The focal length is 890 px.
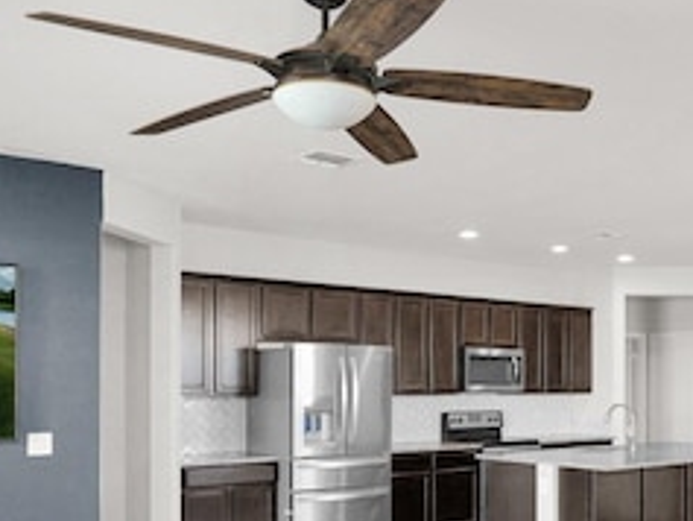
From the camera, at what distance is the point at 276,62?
268 cm

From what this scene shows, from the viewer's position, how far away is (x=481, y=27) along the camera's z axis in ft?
10.8

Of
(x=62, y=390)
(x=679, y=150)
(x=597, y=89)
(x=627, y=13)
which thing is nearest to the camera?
(x=627, y=13)

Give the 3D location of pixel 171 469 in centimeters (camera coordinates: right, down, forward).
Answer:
(-121, 150, 646)

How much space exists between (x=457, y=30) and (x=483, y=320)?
18.9 feet

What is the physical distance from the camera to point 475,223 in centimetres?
708

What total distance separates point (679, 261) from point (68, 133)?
6.16 m

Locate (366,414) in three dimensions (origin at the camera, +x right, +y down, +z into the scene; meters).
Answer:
(0.19, 1.28, 7.35)

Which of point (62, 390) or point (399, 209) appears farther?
point (399, 209)

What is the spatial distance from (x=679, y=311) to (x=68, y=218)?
7.61 metres

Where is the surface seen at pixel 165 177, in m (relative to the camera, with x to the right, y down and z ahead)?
(-1.06, -0.47, 5.90)

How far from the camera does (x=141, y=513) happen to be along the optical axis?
670cm

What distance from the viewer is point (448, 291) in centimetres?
887

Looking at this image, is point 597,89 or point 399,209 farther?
point 399,209

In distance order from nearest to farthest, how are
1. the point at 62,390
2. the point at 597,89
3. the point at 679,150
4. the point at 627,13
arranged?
the point at 627,13, the point at 597,89, the point at 679,150, the point at 62,390

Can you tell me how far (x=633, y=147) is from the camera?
4.72 meters

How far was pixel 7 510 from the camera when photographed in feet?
17.4

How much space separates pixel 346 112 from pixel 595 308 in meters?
7.57

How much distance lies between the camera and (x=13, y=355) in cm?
546

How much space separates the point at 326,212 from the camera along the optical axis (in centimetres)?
681

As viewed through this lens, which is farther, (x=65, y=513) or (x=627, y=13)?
(x=65, y=513)

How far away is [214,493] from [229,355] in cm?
113

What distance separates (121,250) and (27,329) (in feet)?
5.54
